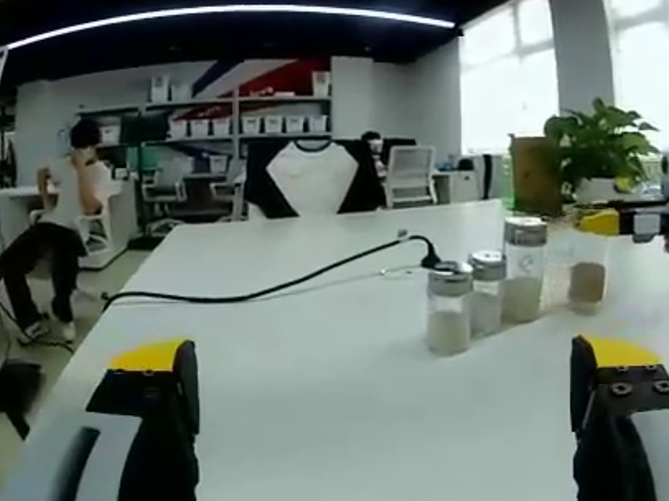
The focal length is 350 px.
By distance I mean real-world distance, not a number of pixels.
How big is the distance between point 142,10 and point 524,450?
470.7 cm

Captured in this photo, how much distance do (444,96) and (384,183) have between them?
225.8cm

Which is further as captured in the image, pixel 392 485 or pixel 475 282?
pixel 475 282

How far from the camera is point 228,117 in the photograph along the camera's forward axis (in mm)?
4723

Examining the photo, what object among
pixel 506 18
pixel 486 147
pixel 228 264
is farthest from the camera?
pixel 486 147

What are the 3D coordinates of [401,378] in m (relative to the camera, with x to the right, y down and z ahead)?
(0.058, 0.122, 0.308)

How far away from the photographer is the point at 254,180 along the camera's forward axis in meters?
1.121

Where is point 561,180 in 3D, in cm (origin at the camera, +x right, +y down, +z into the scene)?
(68.7, -19.4, 87.8)

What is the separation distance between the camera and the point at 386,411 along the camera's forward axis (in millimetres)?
265

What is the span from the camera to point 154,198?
169.82 inches

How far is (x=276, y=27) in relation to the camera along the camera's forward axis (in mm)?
4233

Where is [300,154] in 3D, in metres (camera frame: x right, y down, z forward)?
(-0.124, -0.336, 1.190)

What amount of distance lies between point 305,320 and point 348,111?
16.630 ft

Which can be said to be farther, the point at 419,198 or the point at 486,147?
the point at 486,147

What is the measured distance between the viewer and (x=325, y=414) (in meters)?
0.267

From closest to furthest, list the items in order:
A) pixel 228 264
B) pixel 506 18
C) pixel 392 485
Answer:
pixel 392 485 < pixel 228 264 < pixel 506 18

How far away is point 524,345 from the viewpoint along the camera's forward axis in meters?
0.326

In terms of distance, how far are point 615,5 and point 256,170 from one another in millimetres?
2936

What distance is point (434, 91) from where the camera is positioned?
4493 mm

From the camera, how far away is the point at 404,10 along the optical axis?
351.2cm

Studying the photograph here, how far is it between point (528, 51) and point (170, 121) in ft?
15.995

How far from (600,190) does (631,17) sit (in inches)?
87.13
